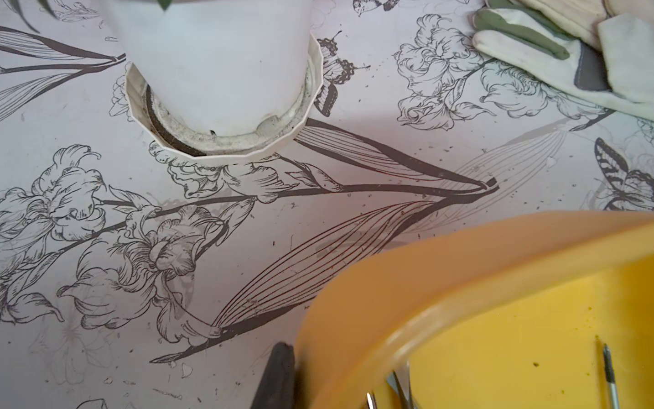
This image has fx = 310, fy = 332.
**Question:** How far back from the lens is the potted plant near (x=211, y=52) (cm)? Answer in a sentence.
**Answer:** The camera is separated from the potted plant near (x=211, y=52) by 16.1 cm.

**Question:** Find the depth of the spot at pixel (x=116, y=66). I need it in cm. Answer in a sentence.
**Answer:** As far as I can tell, the spot at pixel (x=116, y=66) is 26.8 cm from the camera.

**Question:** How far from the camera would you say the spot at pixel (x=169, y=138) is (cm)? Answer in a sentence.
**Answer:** The spot at pixel (x=169, y=138) is at a depth of 24.2 cm.

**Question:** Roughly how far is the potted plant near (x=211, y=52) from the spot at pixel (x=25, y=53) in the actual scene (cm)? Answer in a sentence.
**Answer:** In the real scene, the potted plant near (x=211, y=52) and the spot at pixel (x=25, y=53) are separated by 25.6 cm, point to point.

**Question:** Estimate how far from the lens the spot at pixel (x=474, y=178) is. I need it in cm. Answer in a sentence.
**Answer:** From the viewpoint of this photo, the spot at pixel (x=474, y=178) is 25.3 cm away.

